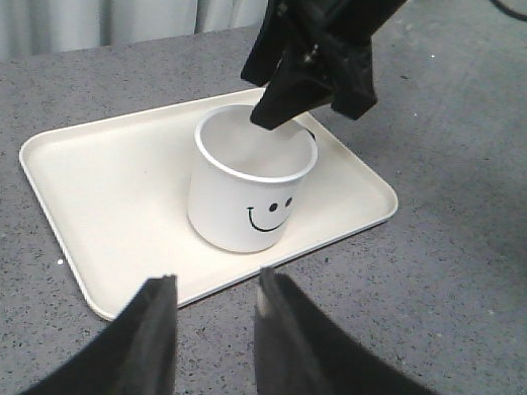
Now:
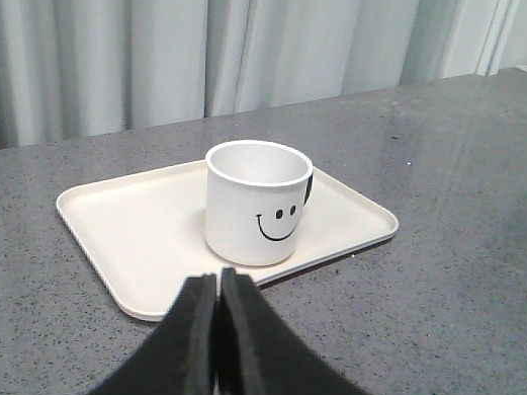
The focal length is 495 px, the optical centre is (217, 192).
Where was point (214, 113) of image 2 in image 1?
[207, 28]
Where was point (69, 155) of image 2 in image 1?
[36, 79]
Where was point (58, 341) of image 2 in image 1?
[18, 343]
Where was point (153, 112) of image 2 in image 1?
[136, 23]
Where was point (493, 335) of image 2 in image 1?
[479, 349]
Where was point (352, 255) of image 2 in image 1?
[344, 240]
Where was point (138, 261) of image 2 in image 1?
[111, 238]
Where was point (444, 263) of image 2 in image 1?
[439, 254]
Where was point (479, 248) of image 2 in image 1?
[478, 235]
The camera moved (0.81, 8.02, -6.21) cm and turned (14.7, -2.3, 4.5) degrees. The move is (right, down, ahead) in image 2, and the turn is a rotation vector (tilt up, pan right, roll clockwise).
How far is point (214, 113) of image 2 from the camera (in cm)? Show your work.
In image 1: (207, 28)
Lens distortion: small
Without the rotation = (207, 28) rotated by (-14.7, 2.3, -4.5) degrees = (220, 161)
Disparity in y = 161 - 113 = 48 px
Pixels from centre = 161 - 192 = -31 px
Depth = (focal length * move down - pixels from centre * move ahead) / disparity = (495 * 8.02 - (-31) * (-6.21)) / 48 = (3969.9 - 192.51) / 48 = 3777.39 / 48 = 78.7 cm
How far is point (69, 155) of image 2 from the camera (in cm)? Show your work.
In image 1: (36, 79)
Lens distortion: small
Without the rotation = (36, 79) rotated by (-14.7, 2.3, -4.5) degrees = (59, 222)
Disparity in y = 222 - 155 = 67 px
Pixels from centre = 222 - 192 = 30 px
Depth = (focal length * move down - pixels from centre * move ahead) / disparity = (495 * 8.02 - 30 * (-6.21)) / 67 = (3969.9 - (-186.3)) / 67 = 4156.2 / 67 = 62.0 cm
